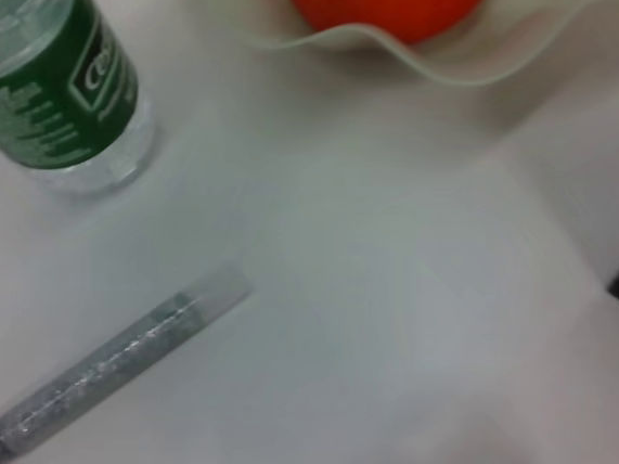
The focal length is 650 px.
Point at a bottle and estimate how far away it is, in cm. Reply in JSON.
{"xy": [39, 76], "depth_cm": 19.2}
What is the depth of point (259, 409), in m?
0.222
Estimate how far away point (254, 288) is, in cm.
23.7
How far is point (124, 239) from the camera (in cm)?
25.2
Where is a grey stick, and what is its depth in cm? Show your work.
Position in the image: (116, 374)
Edge pixels: (72, 365), (98, 403)
Span in pixels = √((98 − 72)² + (403 − 365)²) = 46 px
Real span ≈ 1.6 cm
Distance = focal length × real span ÷ span in pixels = 650 × 1.6 ÷ 46 = 22.6 cm
